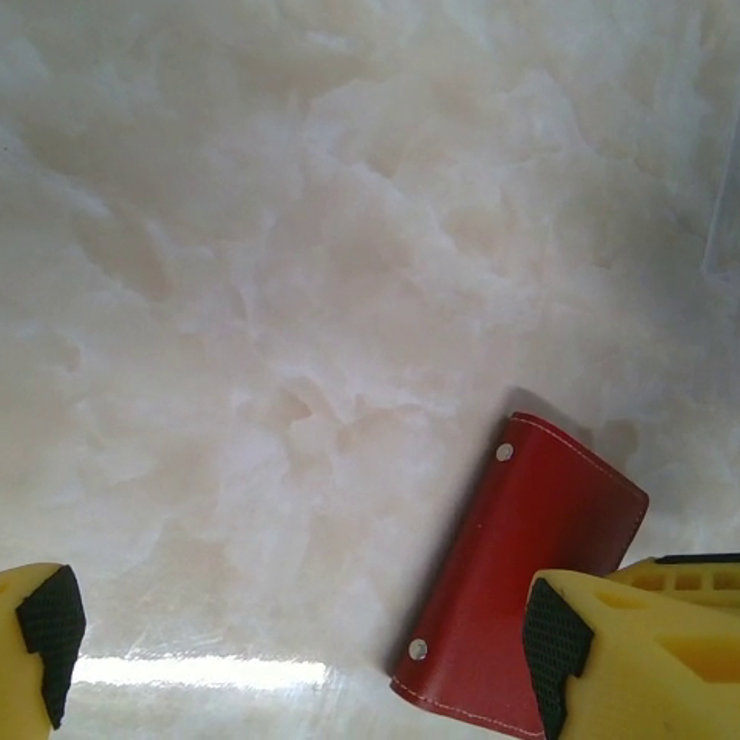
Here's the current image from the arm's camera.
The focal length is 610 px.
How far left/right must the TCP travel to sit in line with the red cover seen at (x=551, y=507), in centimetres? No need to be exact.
9 centimetres to the right.
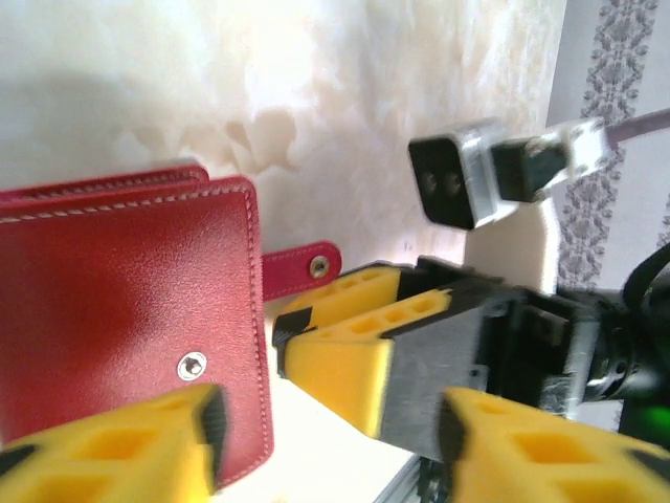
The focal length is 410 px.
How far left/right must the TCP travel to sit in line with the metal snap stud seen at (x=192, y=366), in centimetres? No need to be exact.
4 centimetres to the left.
